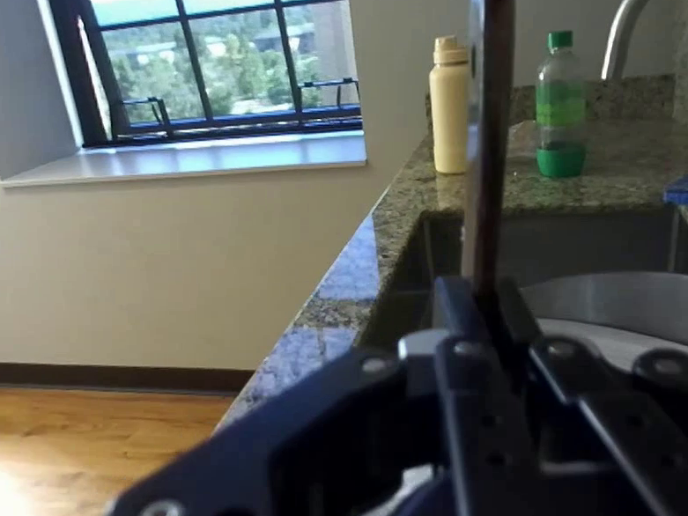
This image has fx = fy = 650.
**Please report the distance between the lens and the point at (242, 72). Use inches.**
The depth is 105.8 inches.

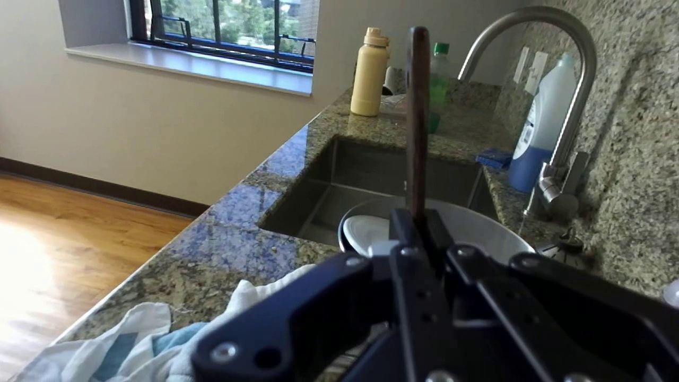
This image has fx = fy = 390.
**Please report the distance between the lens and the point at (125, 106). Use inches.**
The depth is 82.5 inches.

